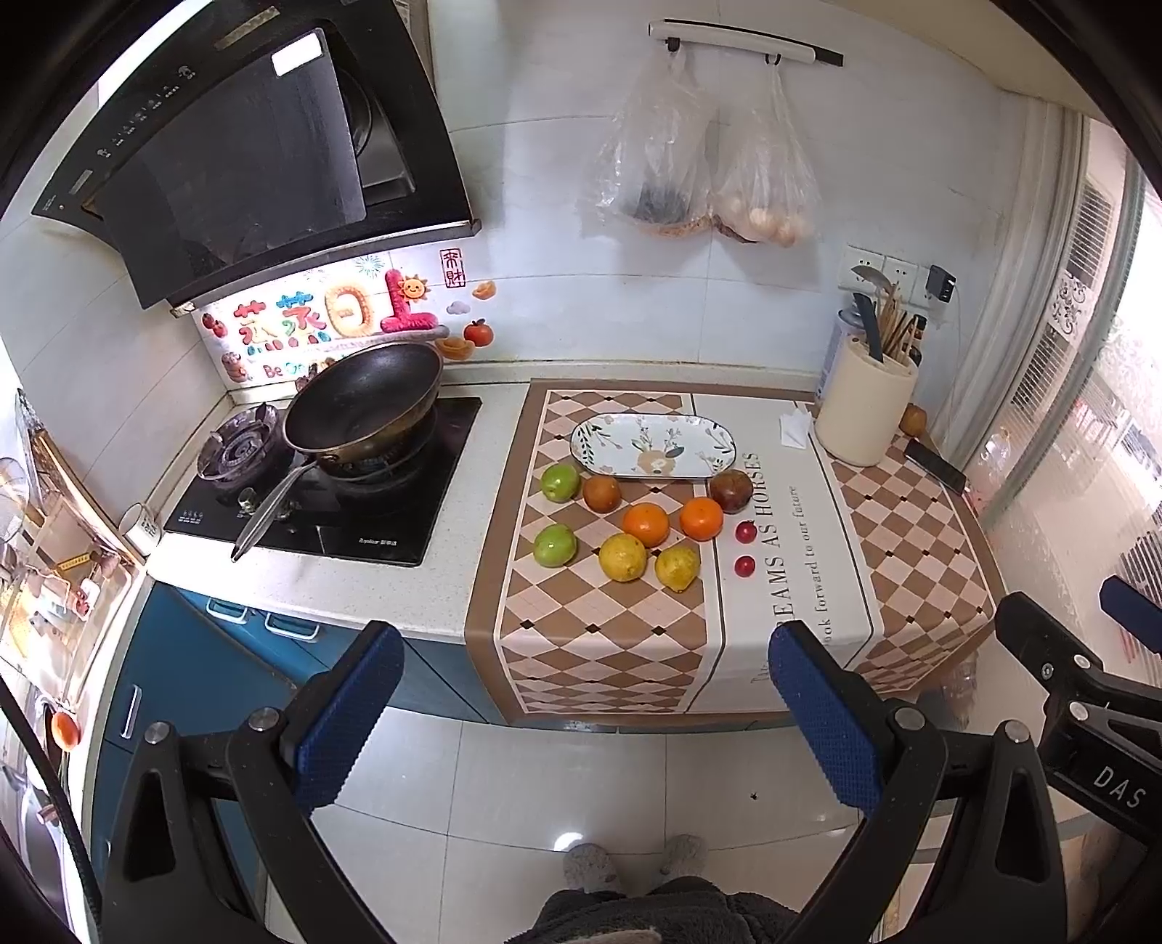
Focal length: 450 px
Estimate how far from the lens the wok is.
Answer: 77.8 cm
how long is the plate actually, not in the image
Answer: 28.2 cm
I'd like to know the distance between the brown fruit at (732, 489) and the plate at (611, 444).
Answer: 23.4 cm
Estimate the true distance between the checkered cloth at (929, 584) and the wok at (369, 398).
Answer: 105.0 cm
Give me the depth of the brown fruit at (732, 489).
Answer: 62.7 cm
